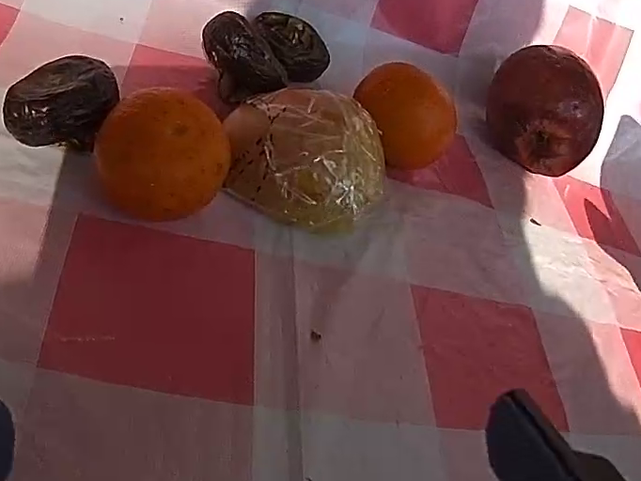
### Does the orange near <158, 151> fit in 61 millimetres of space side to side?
yes

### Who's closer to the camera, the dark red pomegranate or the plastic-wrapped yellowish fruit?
the plastic-wrapped yellowish fruit

